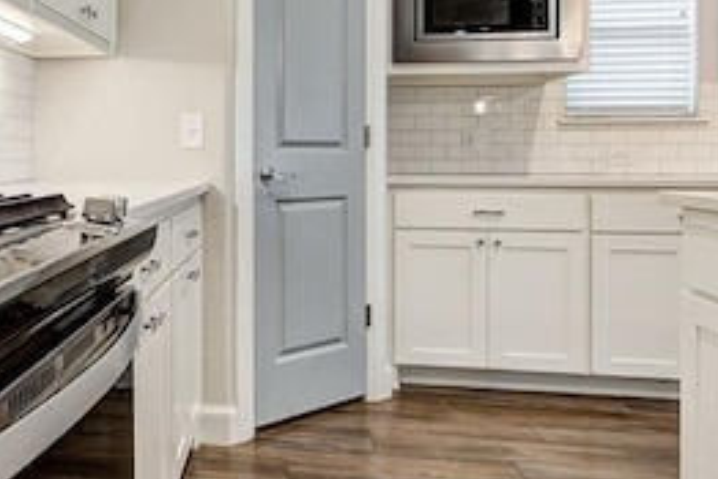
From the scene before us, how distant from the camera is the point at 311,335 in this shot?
3.10 meters

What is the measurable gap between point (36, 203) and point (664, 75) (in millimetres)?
3781

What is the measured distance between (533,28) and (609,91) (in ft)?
2.56

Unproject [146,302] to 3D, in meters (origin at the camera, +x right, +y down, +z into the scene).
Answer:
(-0.44, 0.13, 1.64)

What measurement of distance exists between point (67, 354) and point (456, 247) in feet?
9.35

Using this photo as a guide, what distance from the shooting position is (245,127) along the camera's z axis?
9.05 ft

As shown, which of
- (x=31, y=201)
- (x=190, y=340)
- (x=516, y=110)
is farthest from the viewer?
(x=516, y=110)

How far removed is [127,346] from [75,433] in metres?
0.22

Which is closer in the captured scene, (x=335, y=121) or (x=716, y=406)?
(x=716, y=406)

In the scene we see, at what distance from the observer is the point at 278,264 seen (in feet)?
9.65

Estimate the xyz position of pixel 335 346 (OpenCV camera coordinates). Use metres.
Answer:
(-0.11, 0.40, 3.21)

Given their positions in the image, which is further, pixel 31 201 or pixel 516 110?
pixel 516 110

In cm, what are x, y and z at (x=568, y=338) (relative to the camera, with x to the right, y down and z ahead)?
(80, 38, 367)

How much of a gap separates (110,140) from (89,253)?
1.89 m

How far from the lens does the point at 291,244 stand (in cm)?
299

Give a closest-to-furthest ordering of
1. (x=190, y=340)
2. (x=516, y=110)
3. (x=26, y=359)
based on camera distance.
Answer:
(x=26, y=359) → (x=190, y=340) → (x=516, y=110)

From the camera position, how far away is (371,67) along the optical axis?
3.21m

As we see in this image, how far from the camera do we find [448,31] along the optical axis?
3724mm

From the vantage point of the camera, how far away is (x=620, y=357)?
367cm

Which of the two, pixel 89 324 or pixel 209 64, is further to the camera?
pixel 209 64

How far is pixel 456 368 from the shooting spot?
146 inches

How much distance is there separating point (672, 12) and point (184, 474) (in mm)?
3293

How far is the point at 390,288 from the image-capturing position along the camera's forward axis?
364cm
